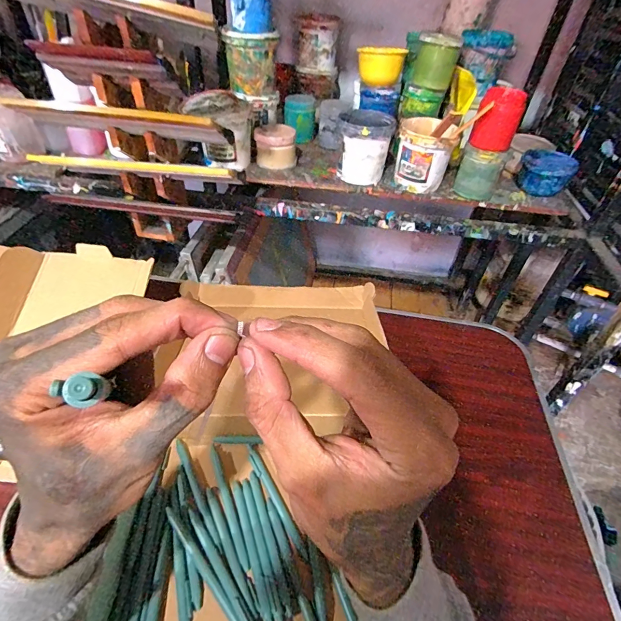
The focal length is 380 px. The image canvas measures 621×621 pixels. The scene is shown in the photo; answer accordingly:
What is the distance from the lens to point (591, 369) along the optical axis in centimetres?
69.7

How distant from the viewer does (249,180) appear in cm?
86.7

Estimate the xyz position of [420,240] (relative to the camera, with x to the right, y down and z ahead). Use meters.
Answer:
(0.454, -0.289, 1.545)

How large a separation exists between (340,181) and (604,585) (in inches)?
30.61

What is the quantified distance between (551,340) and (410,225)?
0.806 m

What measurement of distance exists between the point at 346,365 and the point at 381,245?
150.9 cm

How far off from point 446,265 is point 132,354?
5.062 feet

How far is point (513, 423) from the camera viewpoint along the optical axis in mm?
527

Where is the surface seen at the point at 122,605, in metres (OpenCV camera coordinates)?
(-0.176, 0.276, 0.352)

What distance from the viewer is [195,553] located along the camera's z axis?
1.268ft

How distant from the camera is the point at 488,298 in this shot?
125.5 centimetres

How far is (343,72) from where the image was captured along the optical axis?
1.165m

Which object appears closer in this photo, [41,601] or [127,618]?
[41,601]

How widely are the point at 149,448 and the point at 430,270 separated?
5.073ft

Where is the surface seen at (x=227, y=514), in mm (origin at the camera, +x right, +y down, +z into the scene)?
(-93, 228, 420)

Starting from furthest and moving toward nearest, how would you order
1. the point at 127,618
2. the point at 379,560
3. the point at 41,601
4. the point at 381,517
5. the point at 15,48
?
the point at 15,48, the point at 127,618, the point at 41,601, the point at 379,560, the point at 381,517

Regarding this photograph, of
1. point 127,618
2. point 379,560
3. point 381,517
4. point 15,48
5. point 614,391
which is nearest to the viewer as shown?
point 381,517

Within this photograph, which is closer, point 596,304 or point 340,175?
point 340,175

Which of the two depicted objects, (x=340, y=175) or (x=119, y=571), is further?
(x=340, y=175)

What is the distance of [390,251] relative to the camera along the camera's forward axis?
1596 mm

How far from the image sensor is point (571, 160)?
80.3cm

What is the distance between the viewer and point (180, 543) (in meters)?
0.390

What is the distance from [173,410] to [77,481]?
0.164 feet
